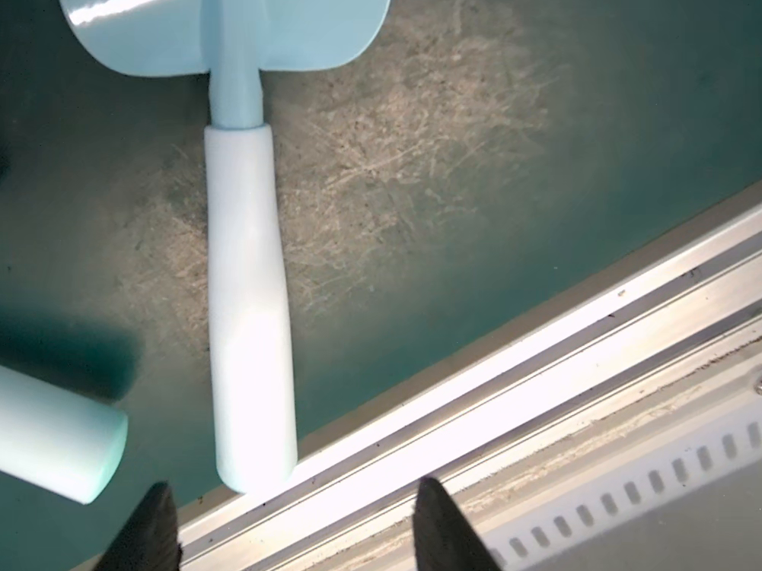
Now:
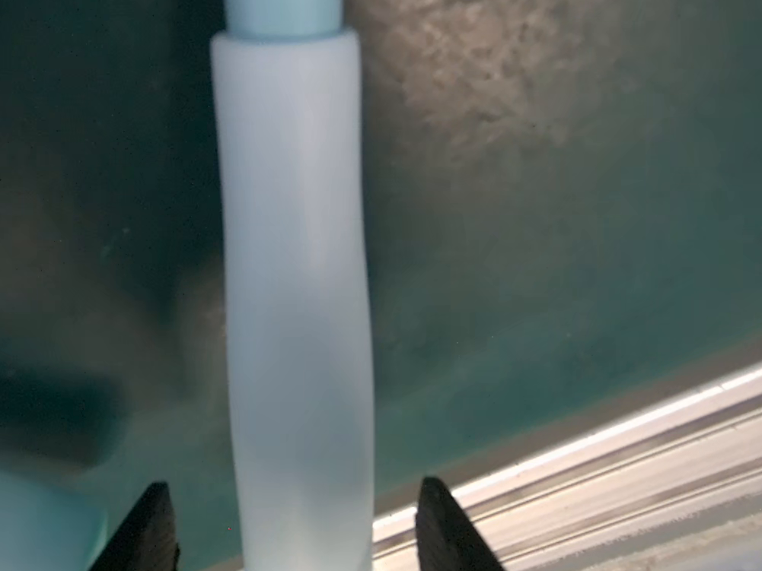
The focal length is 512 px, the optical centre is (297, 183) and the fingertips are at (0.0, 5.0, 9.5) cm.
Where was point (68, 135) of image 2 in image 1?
[125, 177]
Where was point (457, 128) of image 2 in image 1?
[330, 173]
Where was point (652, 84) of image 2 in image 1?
[427, 150]
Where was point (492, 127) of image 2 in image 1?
[348, 172]
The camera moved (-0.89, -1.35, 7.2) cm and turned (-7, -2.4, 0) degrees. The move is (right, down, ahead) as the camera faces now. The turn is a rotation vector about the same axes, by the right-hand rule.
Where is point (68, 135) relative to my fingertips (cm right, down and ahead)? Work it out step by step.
Same point in image 1: (125, 177)
Lens distortion: small
With the camera's turn undone = (125, 177) rotated by (7, 2.4, 0) degrees = (147, 115)
Shift in x = 147 − 68 = 79 px
Pixels from centre = 147 − 297 = -150 px
Depth = (focal length × move right − pixels from centre × move ahead) / shift = (512 × (-0.89) − (-150) × 7.2) / 79 = (-455.68 − (-1080)) / 79 = 624.32 / 79 = 7.9 cm
Right of the camera = (x − centre x) × depth / focal length = (68 − 297) × 7.9 / 512 = -3.5 cm
Down from the camera = (y − centre y) × depth / focal length = (135 − 183) × 7.9 / 512 = -0.7 cm
Offset = (right, down, depth) − fingertips = (-3.5, -0.7, 7.9) − (0.0, 5.0, 9.5) = (-3.5, -5.7, -1.6) cm
Would the fingertips close on that exact spot? no
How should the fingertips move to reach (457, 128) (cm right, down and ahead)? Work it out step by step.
Same point in image 1: (330, 173)
Lens distortion: small
With the camera's turn undone = (330, 173) rotated by (7, 2.4, 0) degrees = (352, 110)
Shift in x = 352 − 457 = -105 px
Pixels from centre = 352 − 297 = 55 px
Depth = (focal length × move right − pixels from centre × move ahead) / shift = (512 × (-0.89) − 55 × 7.2) / (-105) = (-455.68 − 396) / (-105) = -851.68 / (-105) = 8.1 cm
Right of the camera = (x − centre x) × depth / focal length = (457 − 297) × 8.1 / 512 = 2.5 cm
Down from the camera = (y − centre y) × depth / focal length = (128 − 183) × 8.1 / 512 = -0.9 cm
Offset = (right, down, depth) − fingertips = (2.5, -0.9, 8.1) − (0.0, 5.0, 9.5) = (2.5, -5.9, -1.4) cm
Would the fingertips close on that exact spot? no
